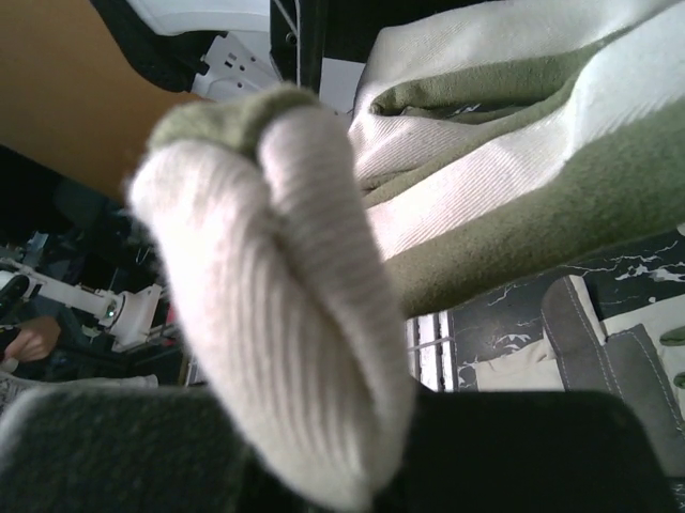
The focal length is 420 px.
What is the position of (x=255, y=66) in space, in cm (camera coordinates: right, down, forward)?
(-9.4, -20.8, 44.5)

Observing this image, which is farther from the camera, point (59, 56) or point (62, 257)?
point (62, 257)

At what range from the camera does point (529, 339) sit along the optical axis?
0.431 metres

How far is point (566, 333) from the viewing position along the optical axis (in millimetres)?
408

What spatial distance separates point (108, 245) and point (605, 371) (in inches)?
112.12

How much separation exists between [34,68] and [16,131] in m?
0.257

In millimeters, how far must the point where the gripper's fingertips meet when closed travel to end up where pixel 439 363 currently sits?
371

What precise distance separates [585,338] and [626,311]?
4.2cm

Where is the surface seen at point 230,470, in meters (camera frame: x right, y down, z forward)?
(-0.008, 0.015, 0.030)

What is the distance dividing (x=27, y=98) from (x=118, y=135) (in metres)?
0.233

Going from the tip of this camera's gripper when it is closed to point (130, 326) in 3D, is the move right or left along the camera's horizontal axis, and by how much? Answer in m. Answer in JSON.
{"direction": "left", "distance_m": 0.508}

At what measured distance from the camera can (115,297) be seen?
1.026 metres

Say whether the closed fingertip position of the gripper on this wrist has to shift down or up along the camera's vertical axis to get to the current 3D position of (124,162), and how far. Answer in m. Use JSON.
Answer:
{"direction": "up", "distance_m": 0.320}

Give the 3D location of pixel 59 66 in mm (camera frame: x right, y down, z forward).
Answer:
(-714, -490, 1044)

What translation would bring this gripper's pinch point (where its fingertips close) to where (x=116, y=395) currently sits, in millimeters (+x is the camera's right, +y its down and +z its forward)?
(-16, -9, -116)

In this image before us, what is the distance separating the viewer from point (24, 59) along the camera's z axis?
103.3cm

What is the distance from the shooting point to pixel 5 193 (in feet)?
6.973

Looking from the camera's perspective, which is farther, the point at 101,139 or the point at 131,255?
the point at 131,255

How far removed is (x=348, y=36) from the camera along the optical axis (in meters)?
0.180

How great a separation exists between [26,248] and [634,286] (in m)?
2.956

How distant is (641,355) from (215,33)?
1.660 ft

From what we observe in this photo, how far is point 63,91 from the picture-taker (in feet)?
3.603

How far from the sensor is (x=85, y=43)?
995 mm

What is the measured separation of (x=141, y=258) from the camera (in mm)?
2837

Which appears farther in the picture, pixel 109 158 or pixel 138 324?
pixel 109 158

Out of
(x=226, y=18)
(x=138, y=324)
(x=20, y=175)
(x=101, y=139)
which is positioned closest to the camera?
(x=226, y=18)

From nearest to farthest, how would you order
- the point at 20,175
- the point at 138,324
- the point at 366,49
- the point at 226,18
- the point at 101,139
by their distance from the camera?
the point at 366,49 < the point at 226,18 < the point at 138,324 < the point at 101,139 < the point at 20,175
